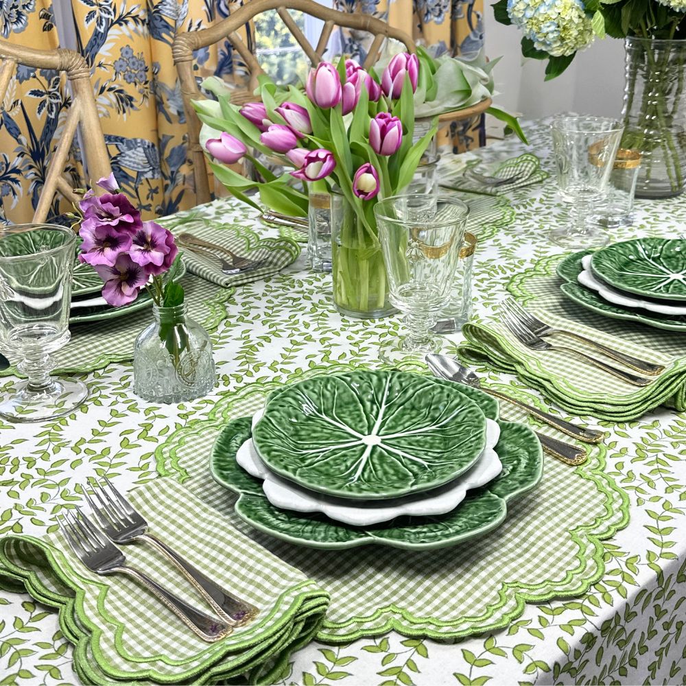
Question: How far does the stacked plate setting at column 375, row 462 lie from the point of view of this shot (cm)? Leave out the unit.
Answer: 108.1

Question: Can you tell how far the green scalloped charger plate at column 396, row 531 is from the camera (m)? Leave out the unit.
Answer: 1.004

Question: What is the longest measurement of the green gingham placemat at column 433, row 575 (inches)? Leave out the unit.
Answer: 13.8

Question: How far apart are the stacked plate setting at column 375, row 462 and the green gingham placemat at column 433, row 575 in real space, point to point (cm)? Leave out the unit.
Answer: 12.6

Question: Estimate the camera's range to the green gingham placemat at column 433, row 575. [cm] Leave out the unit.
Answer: 99.2

